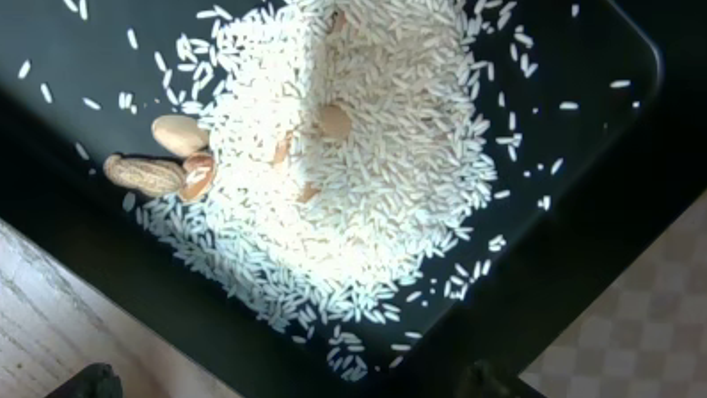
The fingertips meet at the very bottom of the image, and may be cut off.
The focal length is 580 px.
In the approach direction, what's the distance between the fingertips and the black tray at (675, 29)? Approximately 12.2 cm.
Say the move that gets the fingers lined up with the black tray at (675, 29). Go 12.9 cm to the right and 3.7 cm up.
